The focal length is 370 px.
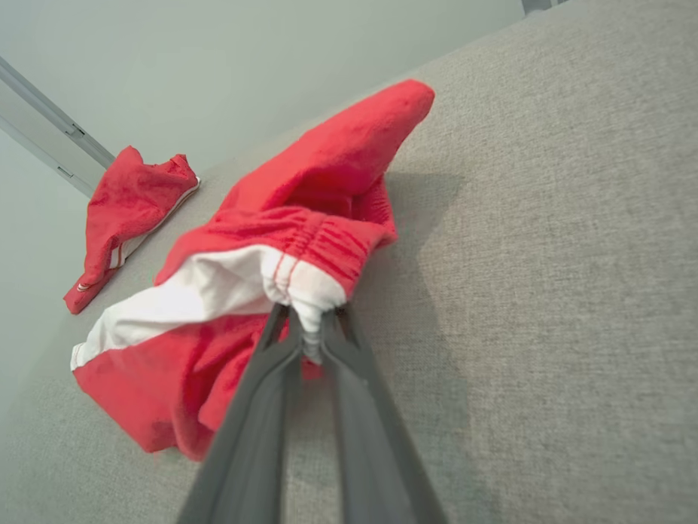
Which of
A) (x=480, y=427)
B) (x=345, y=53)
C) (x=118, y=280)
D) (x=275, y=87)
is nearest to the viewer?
(x=480, y=427)

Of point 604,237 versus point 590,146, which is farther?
point 590,146

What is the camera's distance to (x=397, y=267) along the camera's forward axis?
0.647 feet

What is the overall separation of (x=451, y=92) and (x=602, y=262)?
179mm

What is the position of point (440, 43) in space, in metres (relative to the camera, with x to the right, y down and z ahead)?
(0.143, -0.345, 0.604)

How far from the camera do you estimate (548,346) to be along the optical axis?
0.142 metres

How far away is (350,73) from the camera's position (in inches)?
26.07

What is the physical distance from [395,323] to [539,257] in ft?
0.215

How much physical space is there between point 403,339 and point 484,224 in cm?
6.8

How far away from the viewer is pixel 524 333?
0.149 meters

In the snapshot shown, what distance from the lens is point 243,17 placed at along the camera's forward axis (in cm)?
60.8

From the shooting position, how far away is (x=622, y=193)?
163 millimetres

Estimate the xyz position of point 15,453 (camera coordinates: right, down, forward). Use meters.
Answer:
(-0.327, 0.190, 0.314)

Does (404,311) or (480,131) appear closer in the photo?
(404,311)

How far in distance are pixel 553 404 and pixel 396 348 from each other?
0.061 meters

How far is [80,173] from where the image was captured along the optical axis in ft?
2.780

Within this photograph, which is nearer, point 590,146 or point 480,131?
point 590,146

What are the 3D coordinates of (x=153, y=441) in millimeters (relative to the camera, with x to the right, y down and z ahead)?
(-106, 98, 188)

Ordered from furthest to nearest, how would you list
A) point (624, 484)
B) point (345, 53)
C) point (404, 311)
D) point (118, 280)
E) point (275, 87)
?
point (275, 87) → point (345, 53) → point (118, 280) → point (404, 311) → point (624, 484)

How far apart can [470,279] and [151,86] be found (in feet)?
2.704

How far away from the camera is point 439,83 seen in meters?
0.299

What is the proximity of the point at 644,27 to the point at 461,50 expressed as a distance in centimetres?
13.6

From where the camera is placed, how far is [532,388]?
137 millimetres
